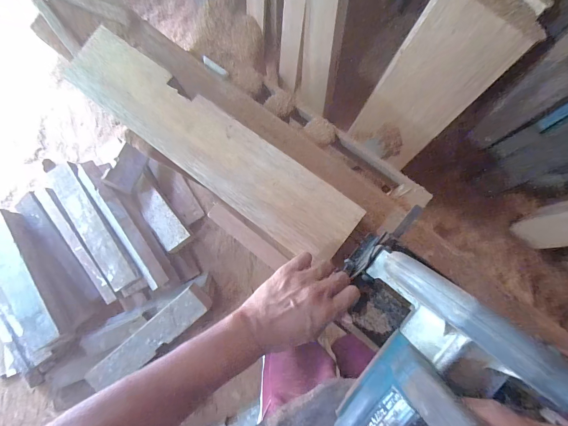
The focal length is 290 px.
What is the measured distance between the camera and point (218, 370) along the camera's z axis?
29.8cm

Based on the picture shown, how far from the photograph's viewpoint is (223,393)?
115.2 cm

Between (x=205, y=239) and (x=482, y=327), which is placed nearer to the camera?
(x=482, y=327)

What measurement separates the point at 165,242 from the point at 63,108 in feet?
2.74

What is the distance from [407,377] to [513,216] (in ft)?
3.41

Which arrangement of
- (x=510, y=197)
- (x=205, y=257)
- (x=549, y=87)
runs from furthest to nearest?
(x=205, y=257), (x=510, y=197), (x=549, y=87)

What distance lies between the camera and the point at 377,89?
2.835 ft

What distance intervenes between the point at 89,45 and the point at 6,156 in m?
1.31

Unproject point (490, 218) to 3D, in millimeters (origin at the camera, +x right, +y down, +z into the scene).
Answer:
(759, 19, 1058)

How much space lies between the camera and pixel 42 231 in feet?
3.72

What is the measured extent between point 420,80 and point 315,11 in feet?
1.12

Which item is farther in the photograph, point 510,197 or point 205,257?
point 205,257

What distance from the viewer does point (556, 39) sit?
2.117 feet

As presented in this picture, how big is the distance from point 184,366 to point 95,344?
1052 mm

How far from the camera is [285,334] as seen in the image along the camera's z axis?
12.56 inches

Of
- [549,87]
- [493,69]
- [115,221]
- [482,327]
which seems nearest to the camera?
[482,327]

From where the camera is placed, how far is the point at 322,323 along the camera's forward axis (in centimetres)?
32.4

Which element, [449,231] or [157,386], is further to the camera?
[449,231]

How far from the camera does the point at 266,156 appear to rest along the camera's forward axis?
439 mm

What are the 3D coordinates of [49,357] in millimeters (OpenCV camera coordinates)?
(-910, 562, 1119)

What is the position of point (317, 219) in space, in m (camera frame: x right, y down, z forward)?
(0.049, 0.009, 0.421)

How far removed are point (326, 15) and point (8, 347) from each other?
5.031 ft

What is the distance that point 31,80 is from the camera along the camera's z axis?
1.43 metres
